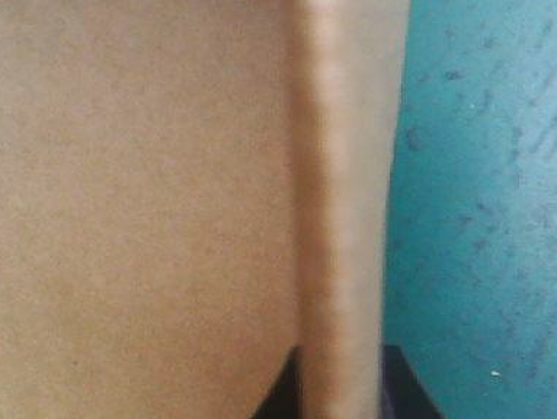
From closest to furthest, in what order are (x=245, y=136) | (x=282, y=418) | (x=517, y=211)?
(x=282, y=418), (x=245, y=136), (x=517, y=211)

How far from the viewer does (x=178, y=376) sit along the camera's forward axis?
0.542 ft

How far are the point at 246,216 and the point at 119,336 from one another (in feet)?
0.134

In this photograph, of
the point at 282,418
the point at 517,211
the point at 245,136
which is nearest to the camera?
the point at 282,418

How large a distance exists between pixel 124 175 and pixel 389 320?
11.3cm

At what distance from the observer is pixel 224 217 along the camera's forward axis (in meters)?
0.155

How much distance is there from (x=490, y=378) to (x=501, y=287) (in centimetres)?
2.9

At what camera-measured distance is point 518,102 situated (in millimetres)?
231

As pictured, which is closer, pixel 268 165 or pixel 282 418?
pixel 282 418

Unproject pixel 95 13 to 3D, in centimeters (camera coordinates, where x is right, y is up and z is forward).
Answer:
(-3.7, 3.9, 14.9)

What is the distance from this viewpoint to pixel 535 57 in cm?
23.1

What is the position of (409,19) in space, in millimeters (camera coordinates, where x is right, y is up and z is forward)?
(45, 66, 247)

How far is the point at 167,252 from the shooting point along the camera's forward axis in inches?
6.25

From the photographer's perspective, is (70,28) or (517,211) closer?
(70,28)

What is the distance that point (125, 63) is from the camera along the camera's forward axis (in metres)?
0.151

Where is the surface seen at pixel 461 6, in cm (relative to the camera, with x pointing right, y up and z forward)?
(6.2, 6.9, 24.2)

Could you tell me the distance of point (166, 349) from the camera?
0.164m

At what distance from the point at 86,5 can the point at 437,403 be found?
0.156 m

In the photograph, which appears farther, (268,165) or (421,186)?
(421,186)

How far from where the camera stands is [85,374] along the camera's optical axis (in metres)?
0.169

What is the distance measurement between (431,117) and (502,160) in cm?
2.8

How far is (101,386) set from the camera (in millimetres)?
169

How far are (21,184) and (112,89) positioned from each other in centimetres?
3.0
